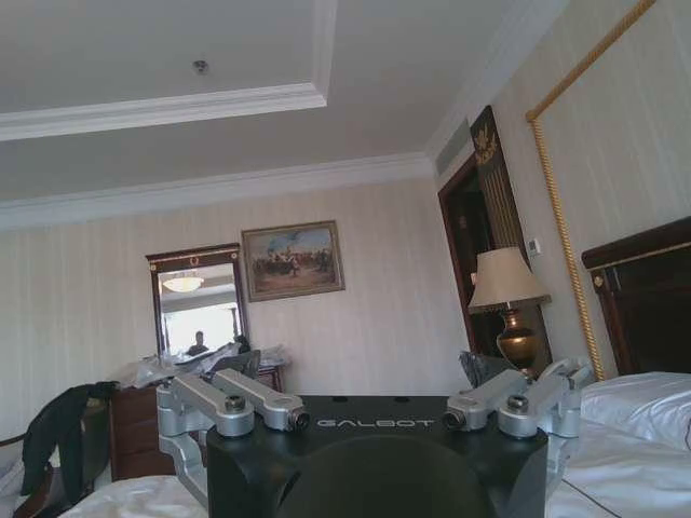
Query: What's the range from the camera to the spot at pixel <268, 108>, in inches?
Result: The spot at pixel <268, 108> lies at roughly 108.6 inches from the camera.
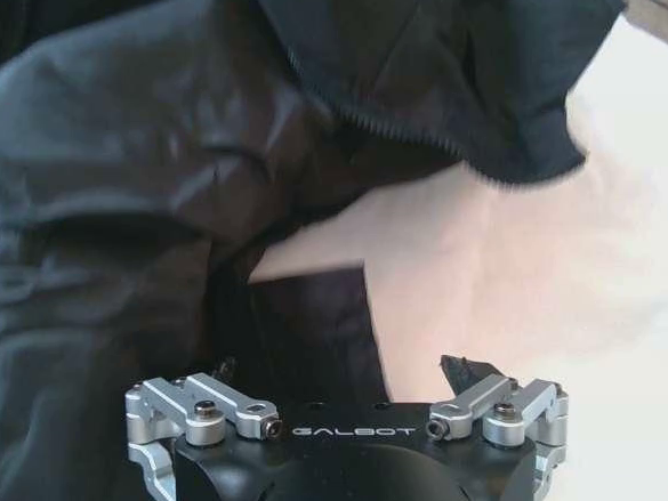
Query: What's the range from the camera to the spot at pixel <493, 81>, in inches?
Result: The spot at pixel <493, 81> lies at roughly 11.7 inches from the camera.
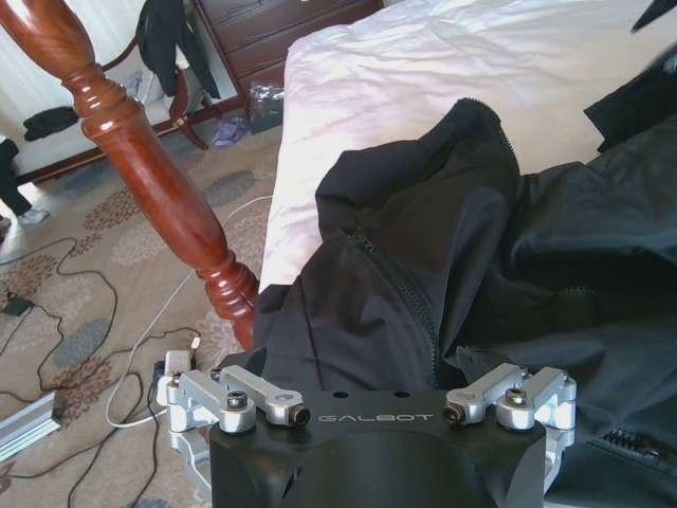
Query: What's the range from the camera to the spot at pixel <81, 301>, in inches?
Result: The spot at pixel <81, 301> lies at roughly 75.9 inches from the camera.
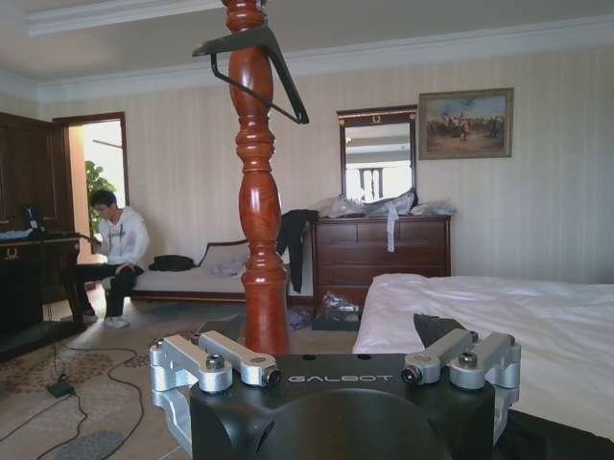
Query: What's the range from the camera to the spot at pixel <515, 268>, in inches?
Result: The spot at pixel <515, 268> lies at roughly 136.5 inches from the camera.
